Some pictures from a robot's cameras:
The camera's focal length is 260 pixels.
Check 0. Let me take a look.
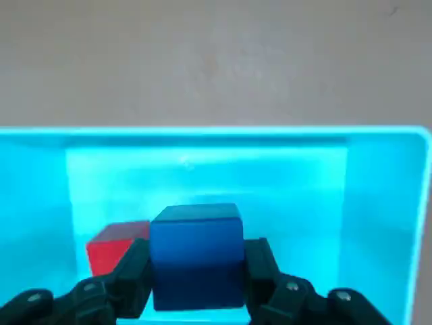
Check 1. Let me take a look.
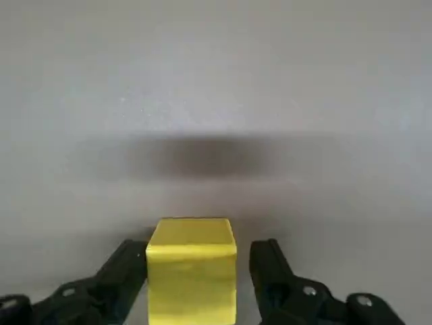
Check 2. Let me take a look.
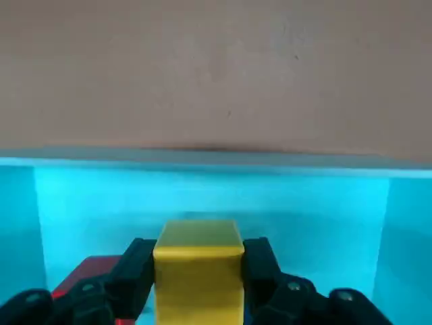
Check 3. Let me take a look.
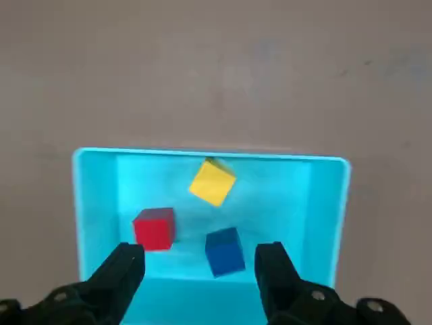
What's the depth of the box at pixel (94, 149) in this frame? Estimated at 297 millimeters.
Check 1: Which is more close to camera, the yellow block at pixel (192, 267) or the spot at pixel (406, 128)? the yellow block at pixel (192, 267)
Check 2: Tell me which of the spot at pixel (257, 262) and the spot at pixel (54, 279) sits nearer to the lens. I'd say the spot at pixel (257, 262).
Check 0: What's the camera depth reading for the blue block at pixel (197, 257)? I'd estimate 121 millimeters.
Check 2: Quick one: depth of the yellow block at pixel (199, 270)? It's roughly 126 millimeters from the lens.
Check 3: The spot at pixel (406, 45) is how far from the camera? 359 millimeters.
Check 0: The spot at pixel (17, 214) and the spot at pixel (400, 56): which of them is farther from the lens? The spot at pixel (400, 56).
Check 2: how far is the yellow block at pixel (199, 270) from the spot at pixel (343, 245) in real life Roughly 153 millimeters in a straight line.
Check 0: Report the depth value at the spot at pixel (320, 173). Depth: 276 millimeters.
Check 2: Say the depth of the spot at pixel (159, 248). About 126 millimeters.
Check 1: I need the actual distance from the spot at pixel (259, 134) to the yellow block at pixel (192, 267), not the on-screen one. They're about 96 millimeters apart.
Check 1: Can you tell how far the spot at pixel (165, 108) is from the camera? It's roughly 173 millimeters from the lens.
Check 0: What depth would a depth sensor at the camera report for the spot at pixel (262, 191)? Depth: 280 millimeters.
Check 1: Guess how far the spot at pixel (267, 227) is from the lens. About 185 millimeters from the camera.
